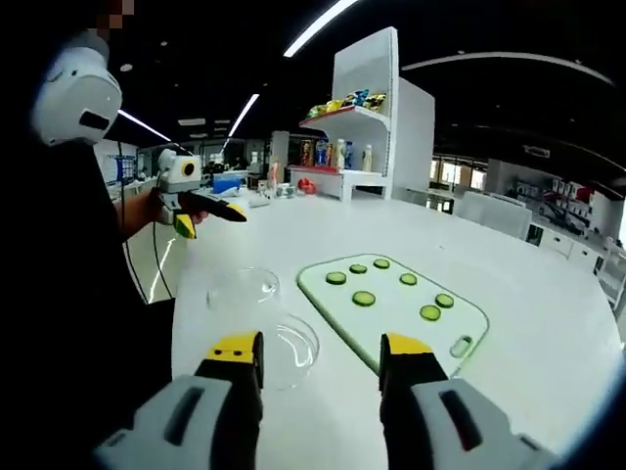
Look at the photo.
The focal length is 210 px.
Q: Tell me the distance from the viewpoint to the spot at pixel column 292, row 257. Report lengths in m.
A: 0.42 m
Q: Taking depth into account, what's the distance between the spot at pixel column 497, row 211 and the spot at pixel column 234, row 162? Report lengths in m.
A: 6.79 m
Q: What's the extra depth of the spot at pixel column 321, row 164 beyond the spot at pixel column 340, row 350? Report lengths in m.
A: 1.10 m
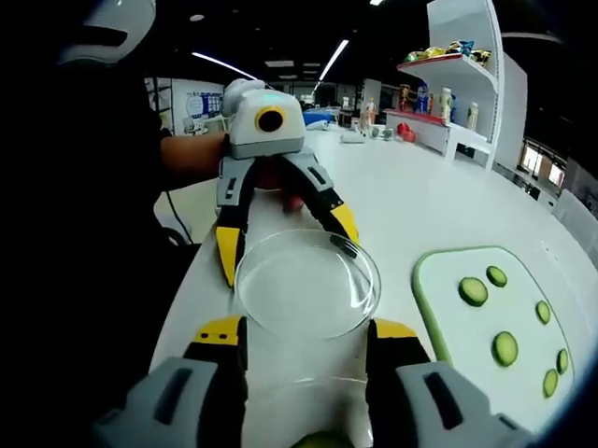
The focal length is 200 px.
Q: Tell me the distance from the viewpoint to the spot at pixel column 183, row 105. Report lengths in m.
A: 4.24 m
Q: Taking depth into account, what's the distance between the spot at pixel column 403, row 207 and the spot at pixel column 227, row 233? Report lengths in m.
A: 0.23 m
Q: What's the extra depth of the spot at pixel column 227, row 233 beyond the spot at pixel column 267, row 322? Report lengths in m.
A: 0.03 m
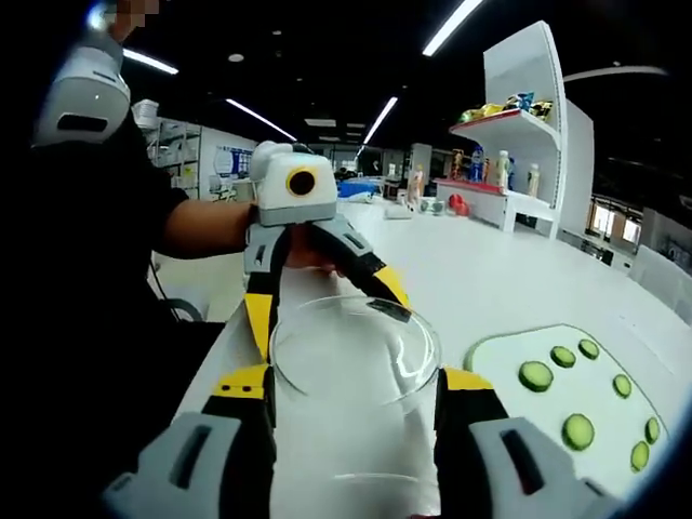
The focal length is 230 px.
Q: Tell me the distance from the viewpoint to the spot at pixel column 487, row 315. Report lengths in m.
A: 0.22 m
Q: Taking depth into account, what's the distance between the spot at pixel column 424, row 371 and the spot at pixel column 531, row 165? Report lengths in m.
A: 1.18 m
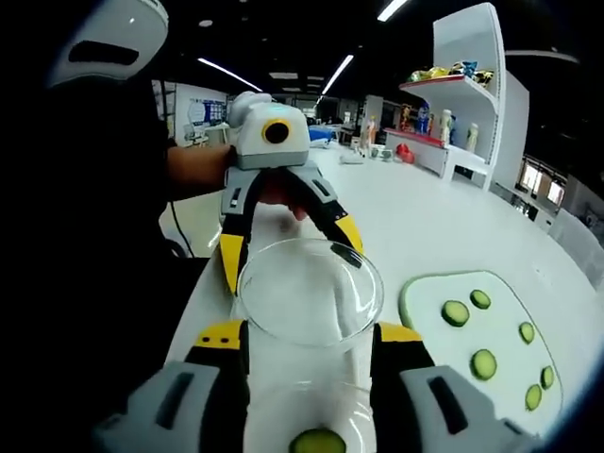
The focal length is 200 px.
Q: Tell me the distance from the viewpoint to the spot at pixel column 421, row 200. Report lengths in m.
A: 0.44 m
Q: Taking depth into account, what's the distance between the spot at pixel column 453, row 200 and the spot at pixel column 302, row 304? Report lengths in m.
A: 0.56 m
